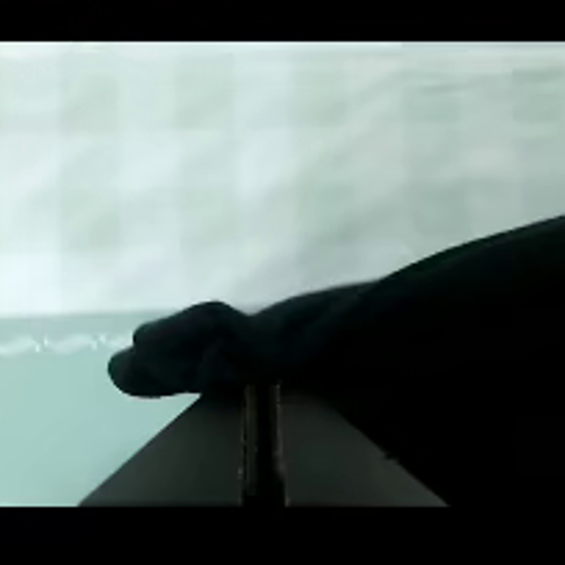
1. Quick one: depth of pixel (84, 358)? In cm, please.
I'd estimate 42.5 cm.
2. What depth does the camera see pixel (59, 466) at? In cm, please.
It's 41.4 cm away.
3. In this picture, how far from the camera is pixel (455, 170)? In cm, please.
Its depth is about 46.0 cm.
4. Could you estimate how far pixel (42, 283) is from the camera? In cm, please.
43.0 cm or so.
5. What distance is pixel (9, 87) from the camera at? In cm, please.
Somewhere near 45.0 cm.
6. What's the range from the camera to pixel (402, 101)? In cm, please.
About 46.7 cm from the camera.
